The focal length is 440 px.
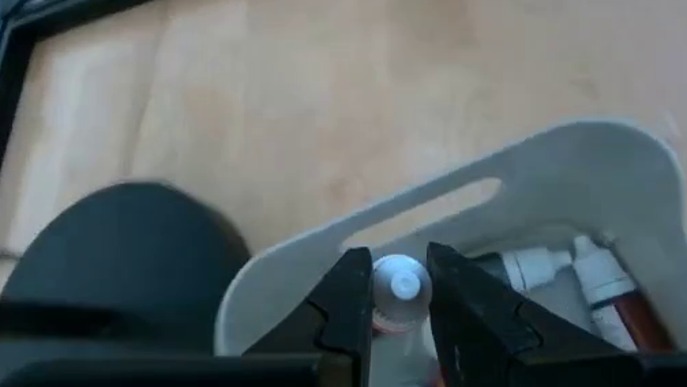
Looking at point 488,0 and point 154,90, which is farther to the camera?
point 154,90

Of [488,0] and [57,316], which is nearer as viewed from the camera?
[57,316]

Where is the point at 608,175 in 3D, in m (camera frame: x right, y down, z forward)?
(0.081, -0.006, 0.133)

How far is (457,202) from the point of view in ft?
0.660

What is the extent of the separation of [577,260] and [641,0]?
0.136 metres

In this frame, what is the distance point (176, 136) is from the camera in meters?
0.280

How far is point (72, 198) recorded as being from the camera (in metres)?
0.294

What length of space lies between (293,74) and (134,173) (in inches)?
4.70

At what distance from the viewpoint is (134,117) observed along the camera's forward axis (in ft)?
0.983

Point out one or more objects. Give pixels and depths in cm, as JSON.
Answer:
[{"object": "cap", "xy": [386, 319], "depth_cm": 9.7}]

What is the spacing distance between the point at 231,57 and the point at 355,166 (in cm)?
12.3

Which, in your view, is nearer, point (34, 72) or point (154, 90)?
point (154, 90)

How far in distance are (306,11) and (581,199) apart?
0.203 m

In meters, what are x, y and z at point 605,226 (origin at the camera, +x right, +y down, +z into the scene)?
(0.094, 0.012, 0.156)

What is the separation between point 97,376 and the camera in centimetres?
3.7

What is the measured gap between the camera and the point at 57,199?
0.298 metres

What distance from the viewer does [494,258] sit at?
172 millimetres

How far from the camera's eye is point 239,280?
0.462 feet
